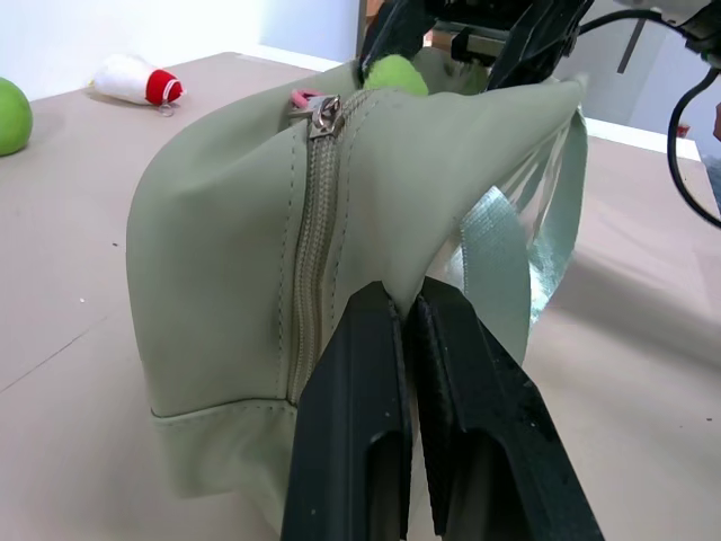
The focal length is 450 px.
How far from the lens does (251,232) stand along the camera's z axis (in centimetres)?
10.9

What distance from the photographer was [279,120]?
0.418 ft

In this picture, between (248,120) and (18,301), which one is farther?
(18,301)

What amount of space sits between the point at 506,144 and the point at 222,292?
0.253 ft

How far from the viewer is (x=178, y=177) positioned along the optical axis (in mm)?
112

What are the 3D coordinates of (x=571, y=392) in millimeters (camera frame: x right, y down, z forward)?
(120, 70, 253)

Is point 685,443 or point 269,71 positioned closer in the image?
point 685,443

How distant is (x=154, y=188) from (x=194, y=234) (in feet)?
0.055

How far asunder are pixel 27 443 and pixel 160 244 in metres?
0.165

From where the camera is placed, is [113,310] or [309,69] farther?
[309,69]

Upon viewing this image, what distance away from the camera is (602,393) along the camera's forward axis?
10.02 inches

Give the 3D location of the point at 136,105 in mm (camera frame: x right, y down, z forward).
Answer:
(-284, -208, 556)

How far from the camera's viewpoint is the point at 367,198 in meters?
0.100

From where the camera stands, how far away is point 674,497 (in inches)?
8.20

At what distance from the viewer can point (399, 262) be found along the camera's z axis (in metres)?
0.088

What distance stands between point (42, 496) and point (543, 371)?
259mm

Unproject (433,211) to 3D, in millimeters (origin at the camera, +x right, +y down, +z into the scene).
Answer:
(14, -11, 85)

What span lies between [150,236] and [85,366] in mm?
173

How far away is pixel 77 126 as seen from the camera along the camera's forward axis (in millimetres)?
492

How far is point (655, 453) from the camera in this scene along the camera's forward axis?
0.741ft

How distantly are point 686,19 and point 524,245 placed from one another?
223 mm

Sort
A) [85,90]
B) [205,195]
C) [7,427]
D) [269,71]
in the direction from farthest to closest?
1. [269,71]
2. [85,90]
3. [7,427]
4. [205,195]

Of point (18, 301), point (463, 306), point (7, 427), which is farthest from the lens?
point (18, 301)
